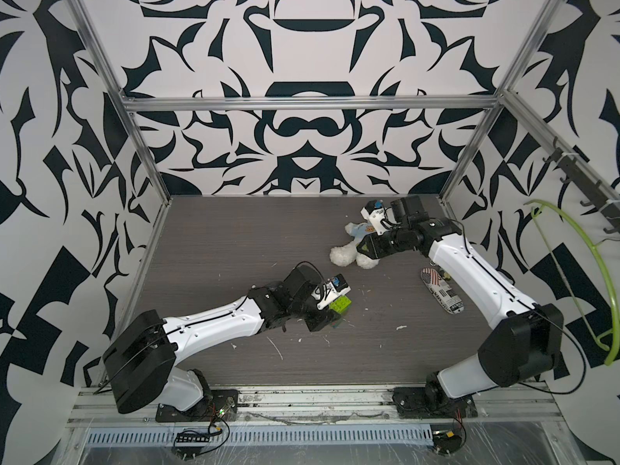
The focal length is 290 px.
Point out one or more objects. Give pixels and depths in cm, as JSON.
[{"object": "black connector box", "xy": [443, 441], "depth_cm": 73.8}, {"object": "white slotted cable duct", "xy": [332, 433], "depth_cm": 72.0}]
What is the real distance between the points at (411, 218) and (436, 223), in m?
0.058
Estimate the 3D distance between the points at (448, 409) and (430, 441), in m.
0.097
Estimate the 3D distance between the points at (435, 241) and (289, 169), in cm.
72.0
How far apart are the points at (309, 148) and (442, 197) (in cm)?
62.7
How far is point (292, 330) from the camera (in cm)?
88.2
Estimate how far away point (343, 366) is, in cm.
82.0
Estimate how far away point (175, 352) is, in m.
0.428
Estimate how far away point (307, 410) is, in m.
0.748
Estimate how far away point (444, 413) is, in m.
0.707
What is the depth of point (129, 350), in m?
0.441
